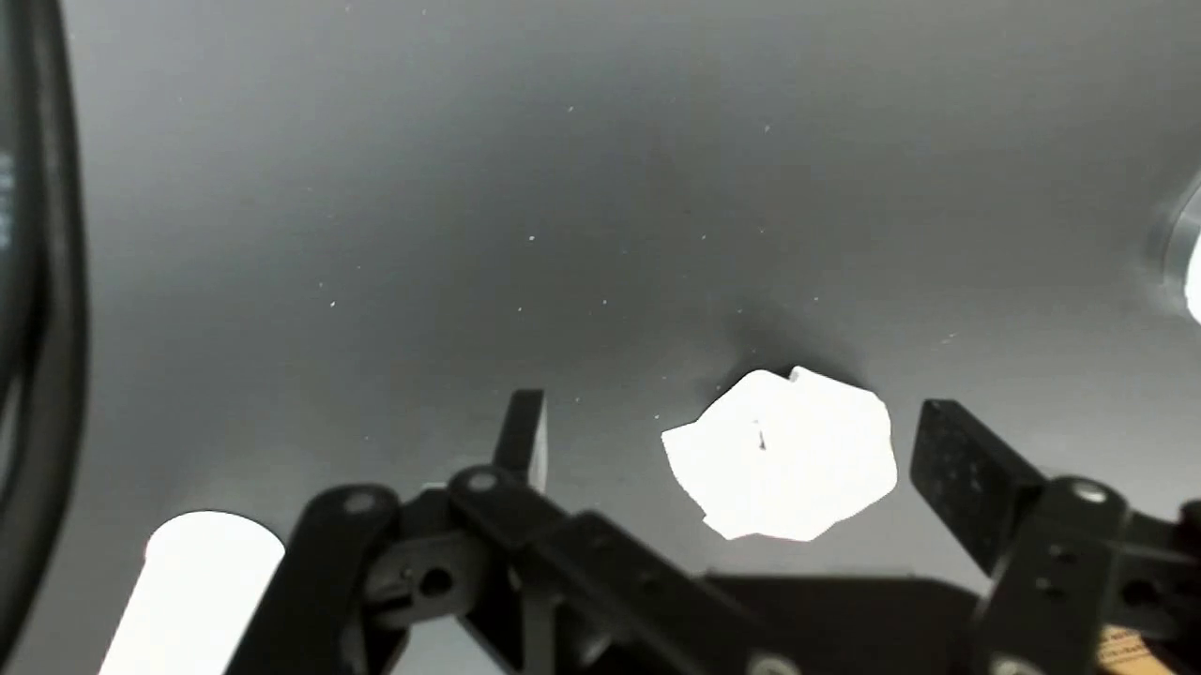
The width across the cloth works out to 5.8 inches.
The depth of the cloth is 18.2 inches.
